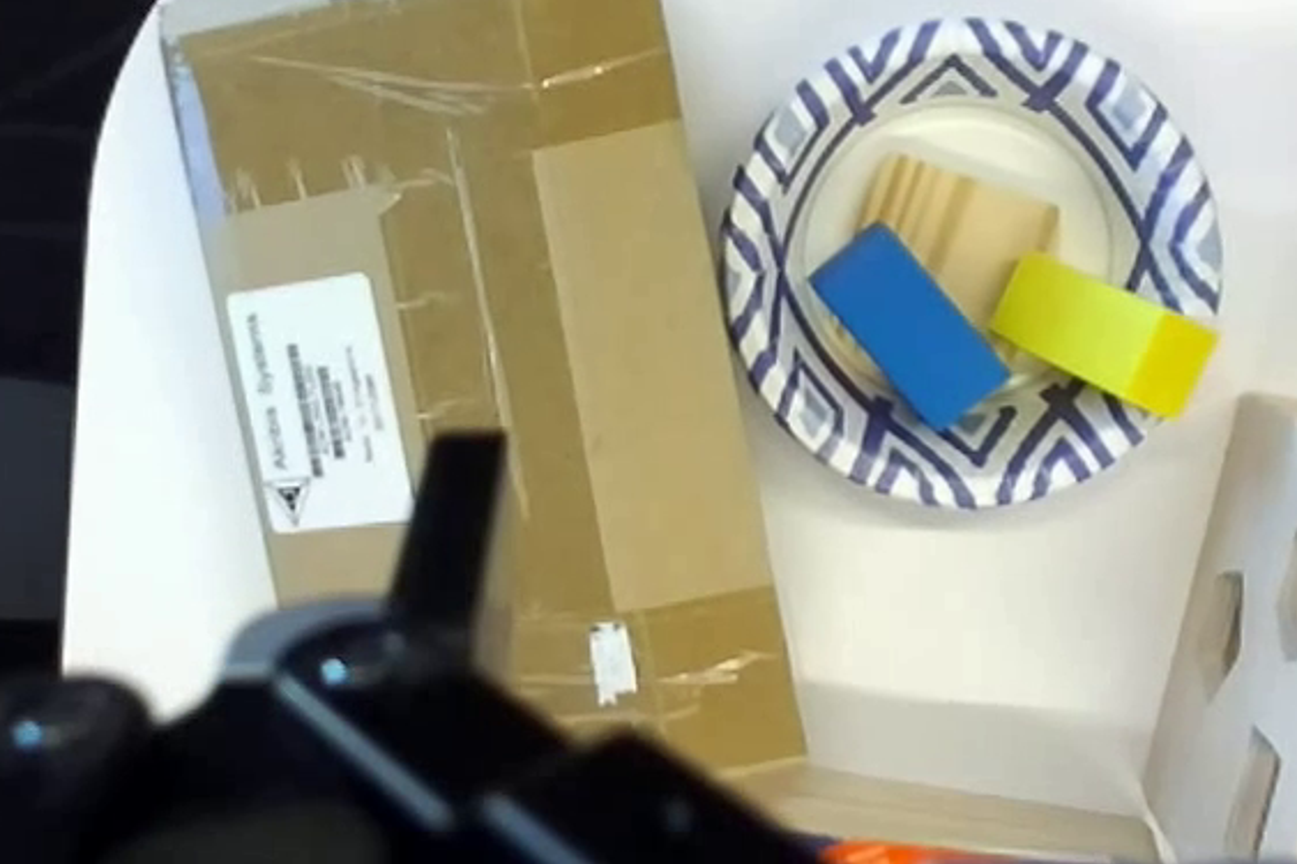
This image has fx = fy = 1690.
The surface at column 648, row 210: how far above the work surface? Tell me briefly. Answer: It's 72 millimetres up.
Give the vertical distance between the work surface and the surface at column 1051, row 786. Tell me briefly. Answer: Its height is 0 millimetres.
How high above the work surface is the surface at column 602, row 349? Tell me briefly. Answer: It's 74 millimetres up.
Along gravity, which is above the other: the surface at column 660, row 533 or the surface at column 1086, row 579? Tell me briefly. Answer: It's the surface at column 660, row 533.
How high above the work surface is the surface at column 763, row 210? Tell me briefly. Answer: It's 32 millimetres up.
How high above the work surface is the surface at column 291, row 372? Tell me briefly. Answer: It's 55 millimetres up.
